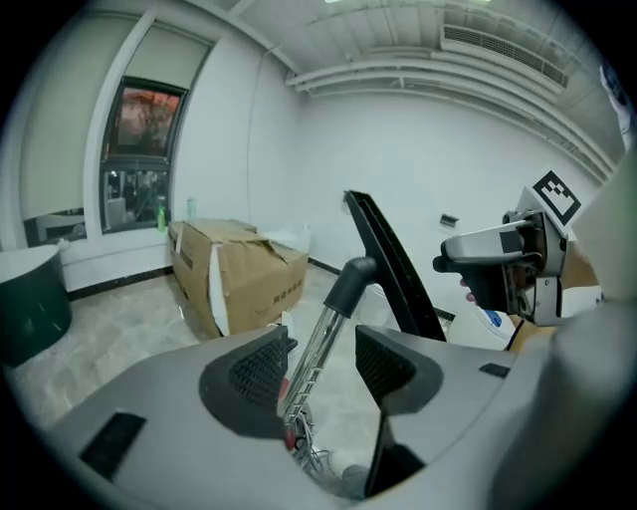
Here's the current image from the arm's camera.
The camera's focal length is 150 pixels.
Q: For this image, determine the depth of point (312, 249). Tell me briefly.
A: 2.14 m, roughly.
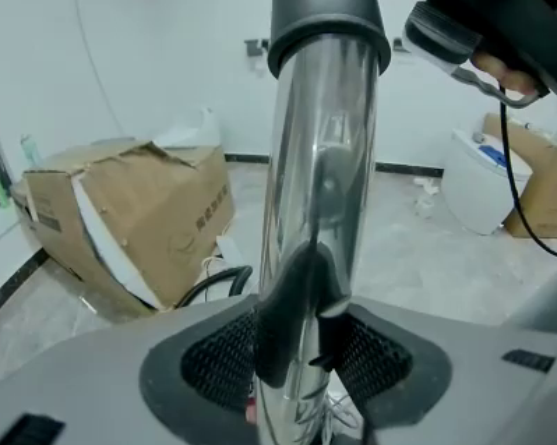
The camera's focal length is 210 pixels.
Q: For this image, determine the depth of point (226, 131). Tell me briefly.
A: 1.85 m, roughly.
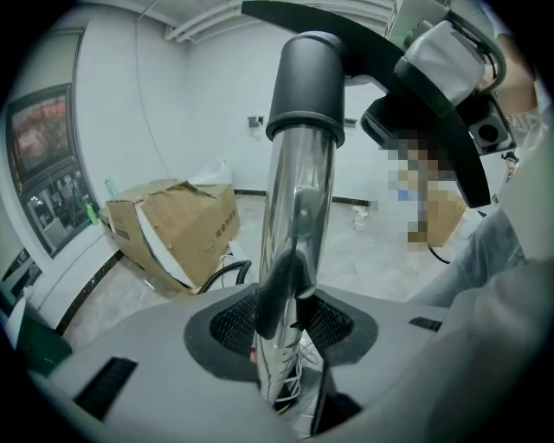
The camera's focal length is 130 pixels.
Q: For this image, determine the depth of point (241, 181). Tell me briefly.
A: 1.89 m, roughly.
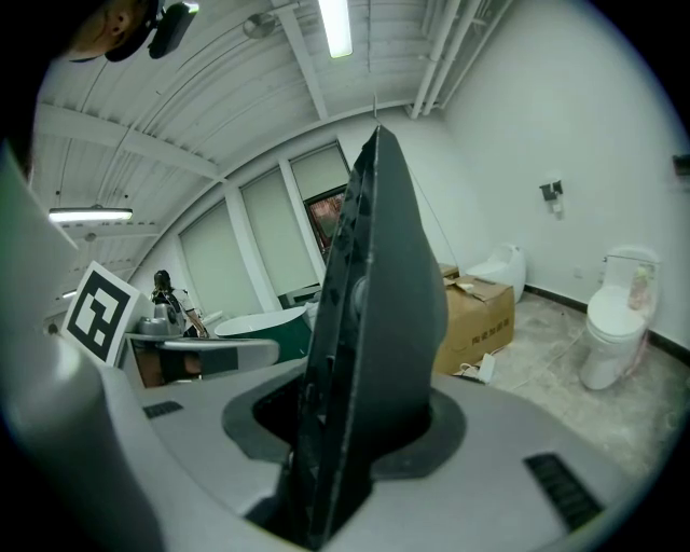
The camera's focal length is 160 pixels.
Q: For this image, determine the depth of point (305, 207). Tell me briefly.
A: 2.13 m, roughly.
